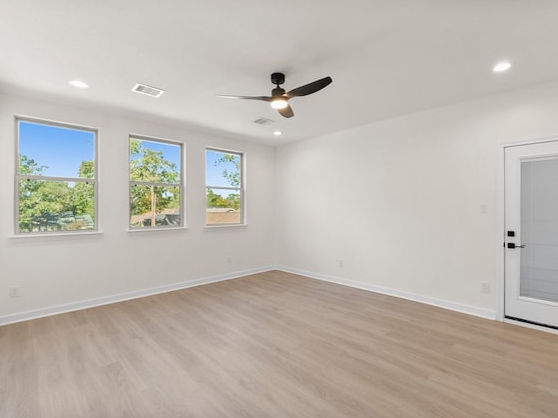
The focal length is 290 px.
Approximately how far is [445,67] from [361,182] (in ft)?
7.64

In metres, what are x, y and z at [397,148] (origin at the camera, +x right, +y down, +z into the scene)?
(1.85, -0.95, 4.40)

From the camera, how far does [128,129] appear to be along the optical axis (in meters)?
4.55

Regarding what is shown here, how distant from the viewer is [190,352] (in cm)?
281

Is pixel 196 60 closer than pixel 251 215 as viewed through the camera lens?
Yes

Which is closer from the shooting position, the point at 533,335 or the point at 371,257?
the point at 533,335

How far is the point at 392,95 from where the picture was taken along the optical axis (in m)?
3.53

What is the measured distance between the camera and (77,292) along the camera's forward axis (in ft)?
13.5

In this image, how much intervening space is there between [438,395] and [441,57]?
2862mm

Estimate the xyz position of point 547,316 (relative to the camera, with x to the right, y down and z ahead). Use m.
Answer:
(3.01, 1.21, 3.08)

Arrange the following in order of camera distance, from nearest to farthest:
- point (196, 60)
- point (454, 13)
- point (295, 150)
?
point (454, 13) → point (196, 60) → point (295, 150)

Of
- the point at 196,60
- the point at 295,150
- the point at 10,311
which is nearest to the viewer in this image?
the point at 196,60

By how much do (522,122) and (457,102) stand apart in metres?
0.80

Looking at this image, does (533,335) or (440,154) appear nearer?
(533,335)

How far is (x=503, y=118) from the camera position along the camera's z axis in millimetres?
3357

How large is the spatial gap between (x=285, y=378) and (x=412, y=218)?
2.98 m

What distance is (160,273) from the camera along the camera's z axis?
487 centimetres

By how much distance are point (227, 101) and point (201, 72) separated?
2.60 feet

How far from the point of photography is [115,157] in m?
4.44

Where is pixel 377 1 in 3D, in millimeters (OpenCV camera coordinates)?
(675, -1424, 1938)

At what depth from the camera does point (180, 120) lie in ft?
15.2

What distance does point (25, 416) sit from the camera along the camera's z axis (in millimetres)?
2002

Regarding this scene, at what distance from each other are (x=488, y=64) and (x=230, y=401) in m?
3.73
